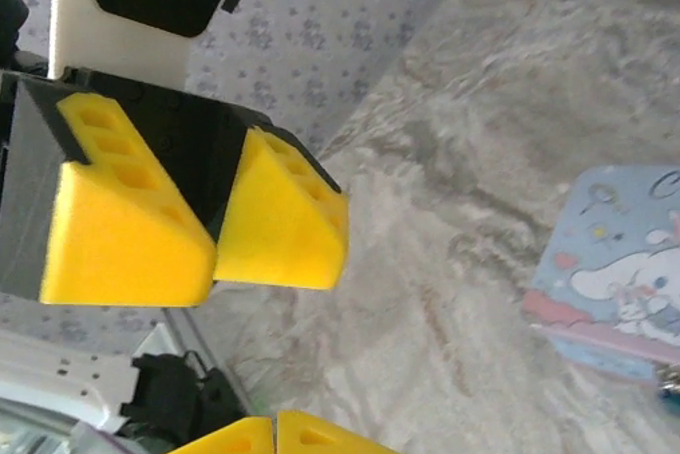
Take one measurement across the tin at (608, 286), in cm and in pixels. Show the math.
Physical size ≈ 14.1 cm
Opposite edges: (608, 166), (608, 372)
Apparent size = 372 − 166 = 206 px
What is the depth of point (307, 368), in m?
0.564
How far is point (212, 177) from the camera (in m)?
0.196
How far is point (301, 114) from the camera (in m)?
0.821
